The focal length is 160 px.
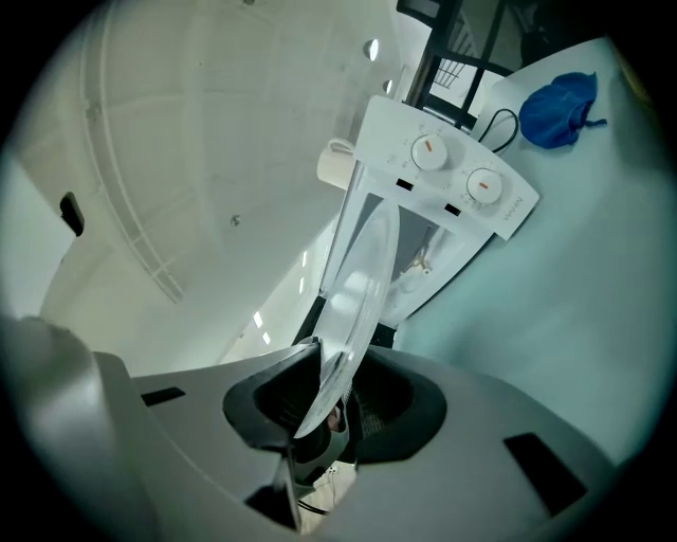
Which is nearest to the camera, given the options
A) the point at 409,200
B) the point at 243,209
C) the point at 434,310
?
the point at 409,200

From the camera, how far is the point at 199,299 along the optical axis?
2205 mm

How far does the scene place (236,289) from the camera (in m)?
2.559

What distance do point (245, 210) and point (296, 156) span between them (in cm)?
175.9

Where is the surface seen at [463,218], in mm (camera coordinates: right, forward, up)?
(194, 205, 73)

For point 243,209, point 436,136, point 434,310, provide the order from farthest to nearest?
1. point 243,209
2. point 434,310
3. point 436,136

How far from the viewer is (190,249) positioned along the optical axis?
2084mm

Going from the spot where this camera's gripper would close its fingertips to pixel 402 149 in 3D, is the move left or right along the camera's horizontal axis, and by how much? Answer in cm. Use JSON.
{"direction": "right", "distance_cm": 8.5}

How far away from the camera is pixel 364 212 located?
0.261m

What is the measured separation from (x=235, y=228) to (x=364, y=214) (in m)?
3.335

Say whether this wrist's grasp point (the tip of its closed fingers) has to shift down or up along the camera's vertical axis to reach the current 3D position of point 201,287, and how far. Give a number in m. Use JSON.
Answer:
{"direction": "down", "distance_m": 0.328}

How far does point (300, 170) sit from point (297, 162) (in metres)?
0.255

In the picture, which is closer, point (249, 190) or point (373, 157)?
point (373, 157)

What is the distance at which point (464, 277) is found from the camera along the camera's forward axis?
273 millimetres

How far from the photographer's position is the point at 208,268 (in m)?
2.457

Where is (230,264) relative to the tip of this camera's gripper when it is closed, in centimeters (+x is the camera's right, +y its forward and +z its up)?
(-202.9, 256.0, 8.3)

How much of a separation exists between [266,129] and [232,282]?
2.863 meters

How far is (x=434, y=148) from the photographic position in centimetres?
14.5

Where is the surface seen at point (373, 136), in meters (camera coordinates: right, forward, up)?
(0.043, 0.161, 0.158)

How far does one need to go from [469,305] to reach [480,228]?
134 mm

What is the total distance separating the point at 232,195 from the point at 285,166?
4.590ft

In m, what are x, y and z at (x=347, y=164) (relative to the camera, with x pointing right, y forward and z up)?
(0.018, 0.289, 0.203)

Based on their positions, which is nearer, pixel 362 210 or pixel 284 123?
pixel 362 210

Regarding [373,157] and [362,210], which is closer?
[373,157]

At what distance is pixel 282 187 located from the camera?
3416mm

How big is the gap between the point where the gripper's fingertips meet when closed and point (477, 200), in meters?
0.252

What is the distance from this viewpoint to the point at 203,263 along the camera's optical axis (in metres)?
2.405
